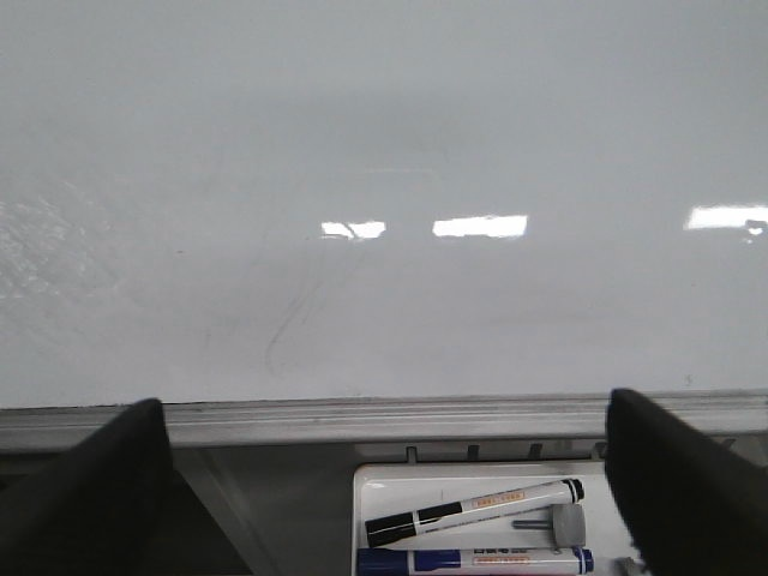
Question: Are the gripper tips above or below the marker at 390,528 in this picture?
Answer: above

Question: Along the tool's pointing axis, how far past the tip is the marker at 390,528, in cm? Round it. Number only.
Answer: 20

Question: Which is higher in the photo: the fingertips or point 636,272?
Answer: point 636,272

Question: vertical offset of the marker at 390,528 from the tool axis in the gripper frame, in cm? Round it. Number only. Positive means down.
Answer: 21

